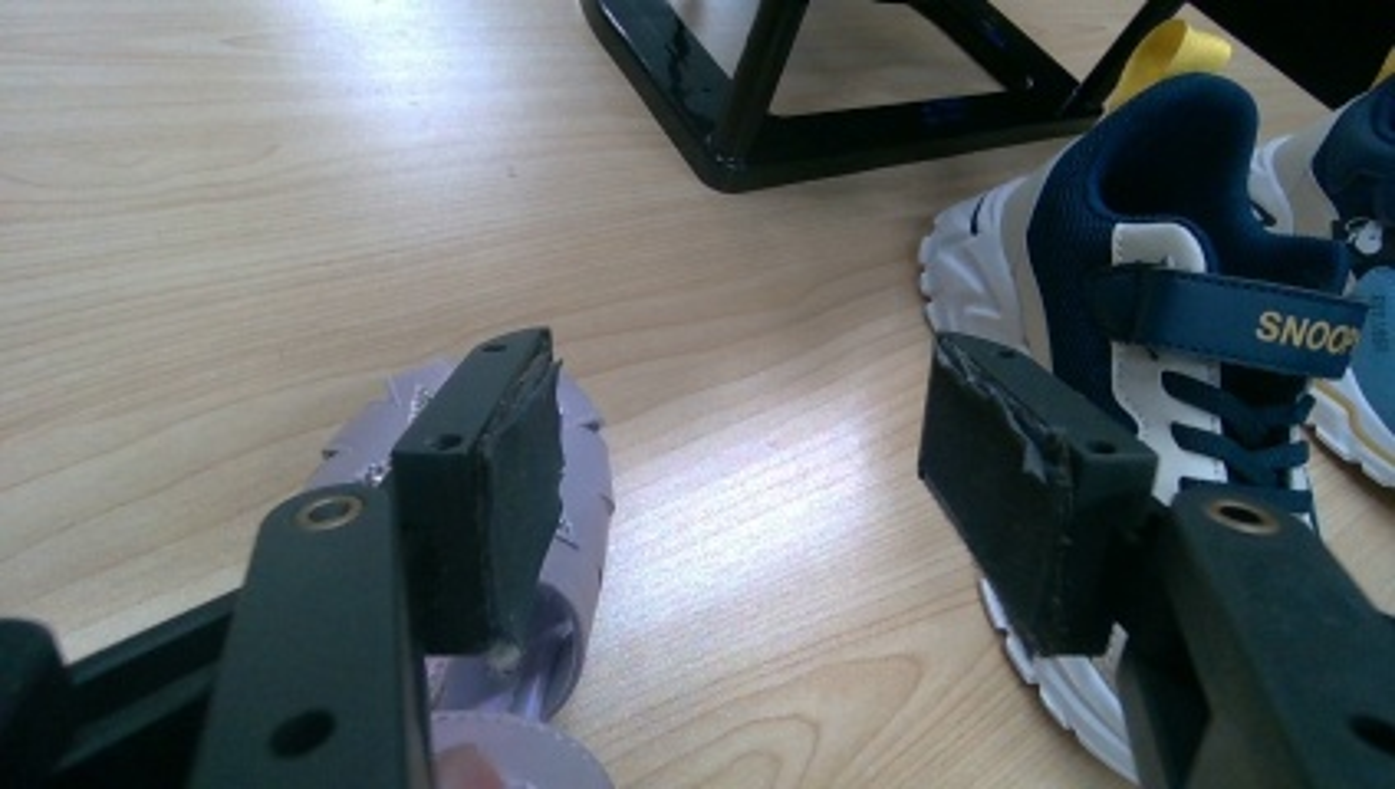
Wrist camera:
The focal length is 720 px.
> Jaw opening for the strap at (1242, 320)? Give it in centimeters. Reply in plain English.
To fit around the strap at (1242, 320), the fingers should spread 2.0 centimeters.
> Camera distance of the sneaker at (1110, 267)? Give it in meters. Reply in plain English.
From the lens, the sneaker at (1110, 267) is about 0.196 meters away.
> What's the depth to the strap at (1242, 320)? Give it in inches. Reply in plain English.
The strap at (1242, 320) lies at roughly 6.7 inches from the camera.
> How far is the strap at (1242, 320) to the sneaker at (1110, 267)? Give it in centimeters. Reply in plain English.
The straight-line distance between the strap at (1242, 320) and the sneaker at (1110, 267) is 3.5 centimeters.
